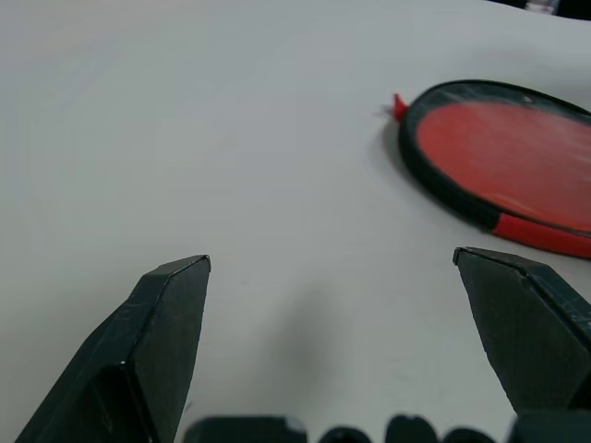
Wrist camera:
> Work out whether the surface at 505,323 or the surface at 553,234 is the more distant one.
The surface at 553,234.
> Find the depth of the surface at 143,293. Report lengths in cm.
Approximately 7.2 centimetres.
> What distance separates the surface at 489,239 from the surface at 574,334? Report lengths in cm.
Approximately 15.0 centimetres.
